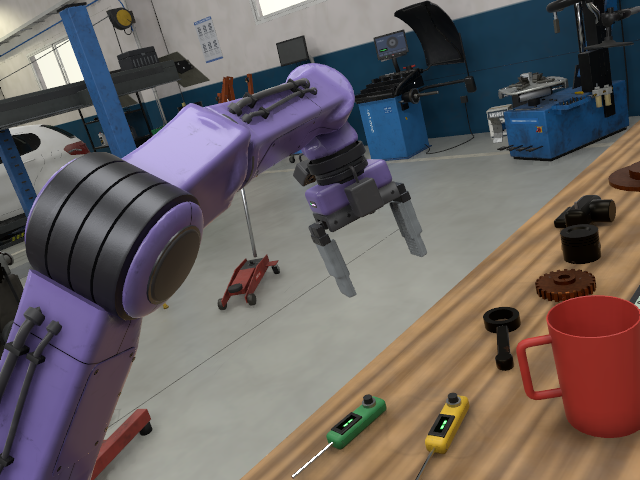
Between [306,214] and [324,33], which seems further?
[324,33]

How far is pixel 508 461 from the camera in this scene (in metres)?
0.750

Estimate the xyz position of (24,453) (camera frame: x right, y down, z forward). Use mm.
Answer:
(-192, 139, 380)

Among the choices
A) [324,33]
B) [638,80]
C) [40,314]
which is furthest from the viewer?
[324,33]

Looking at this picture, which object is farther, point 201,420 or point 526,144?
point 526,144

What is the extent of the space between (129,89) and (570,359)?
5302 millimetres

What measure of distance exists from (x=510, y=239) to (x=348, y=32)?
7021 mm

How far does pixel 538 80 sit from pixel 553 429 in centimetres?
508.0

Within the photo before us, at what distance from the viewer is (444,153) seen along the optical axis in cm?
664.4

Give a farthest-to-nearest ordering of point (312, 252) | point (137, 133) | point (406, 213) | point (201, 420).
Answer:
point (137, 133) > point (312, 252) > point (201, 420) > point (406, 213)

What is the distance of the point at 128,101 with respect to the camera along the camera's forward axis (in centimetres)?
711.3

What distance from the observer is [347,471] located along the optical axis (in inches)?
31.89

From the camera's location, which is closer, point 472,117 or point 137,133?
point 472,117

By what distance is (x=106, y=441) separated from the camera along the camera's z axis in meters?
2.549

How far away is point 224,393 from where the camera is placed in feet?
9.493

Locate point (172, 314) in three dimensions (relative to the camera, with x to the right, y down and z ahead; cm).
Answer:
(-103.5, 52.3, 409.7)

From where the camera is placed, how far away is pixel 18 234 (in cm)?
825.4

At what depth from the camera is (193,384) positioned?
10.048 feet

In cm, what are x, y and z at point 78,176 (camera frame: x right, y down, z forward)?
(-14.8, -3.9, 35.8)

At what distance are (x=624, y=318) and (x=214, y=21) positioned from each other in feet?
31.785

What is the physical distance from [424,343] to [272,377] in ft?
6.413

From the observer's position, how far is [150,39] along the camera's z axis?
33.907 ft

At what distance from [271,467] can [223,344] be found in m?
2.626
